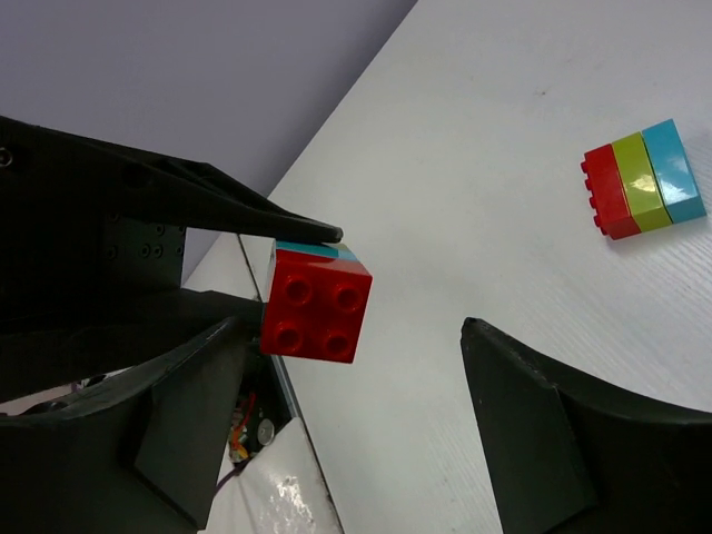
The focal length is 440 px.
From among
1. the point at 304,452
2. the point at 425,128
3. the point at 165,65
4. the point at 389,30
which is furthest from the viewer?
the point at 389,30

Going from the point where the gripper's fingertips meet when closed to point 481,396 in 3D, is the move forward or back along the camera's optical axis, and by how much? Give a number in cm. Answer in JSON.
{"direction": "back", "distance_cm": 2.5}

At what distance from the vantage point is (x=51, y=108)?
56.3 centimetres

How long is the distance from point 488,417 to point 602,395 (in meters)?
0.043

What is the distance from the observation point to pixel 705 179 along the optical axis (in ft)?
0.983

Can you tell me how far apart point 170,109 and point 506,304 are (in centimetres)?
52.7

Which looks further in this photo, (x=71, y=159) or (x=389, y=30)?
(x=389, y=30)

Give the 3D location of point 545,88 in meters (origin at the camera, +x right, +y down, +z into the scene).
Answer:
(0.184, -0.168, 0.413)

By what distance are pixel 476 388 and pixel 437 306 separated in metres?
0.294

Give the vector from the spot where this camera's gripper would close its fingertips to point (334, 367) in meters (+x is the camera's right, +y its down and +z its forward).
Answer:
(-0.020, 0.093, 0.338)

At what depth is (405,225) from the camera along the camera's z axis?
1.584ft

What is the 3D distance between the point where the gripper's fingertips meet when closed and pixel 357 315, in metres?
0.008

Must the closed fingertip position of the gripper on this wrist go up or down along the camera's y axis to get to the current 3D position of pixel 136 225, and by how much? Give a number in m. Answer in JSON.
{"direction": "up", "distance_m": 0.037}

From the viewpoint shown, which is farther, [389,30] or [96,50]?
[389,30]

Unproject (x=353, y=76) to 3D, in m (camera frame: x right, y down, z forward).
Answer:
(0.002, -0.297, 0.685)

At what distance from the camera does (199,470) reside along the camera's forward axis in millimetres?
105

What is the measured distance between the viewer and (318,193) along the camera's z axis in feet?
2.033

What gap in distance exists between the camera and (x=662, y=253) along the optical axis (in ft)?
0.995

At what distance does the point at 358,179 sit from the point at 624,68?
304 mm

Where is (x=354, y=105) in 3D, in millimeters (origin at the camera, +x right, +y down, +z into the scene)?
(3, -231, 632)

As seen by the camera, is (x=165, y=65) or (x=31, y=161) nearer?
(x=31, y=161)

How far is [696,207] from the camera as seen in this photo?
28.3cm

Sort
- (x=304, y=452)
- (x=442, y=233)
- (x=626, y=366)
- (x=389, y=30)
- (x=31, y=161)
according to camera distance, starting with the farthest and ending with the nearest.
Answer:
(x=389, y=30)
(x=304, y=452)
(x=442, y=233)
(x=626, y=366)
(x=31, y=161)

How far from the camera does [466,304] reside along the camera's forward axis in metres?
0.397

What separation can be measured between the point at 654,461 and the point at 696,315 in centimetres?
29.3

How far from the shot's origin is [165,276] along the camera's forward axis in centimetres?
19.7

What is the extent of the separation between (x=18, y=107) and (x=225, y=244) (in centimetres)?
33.4
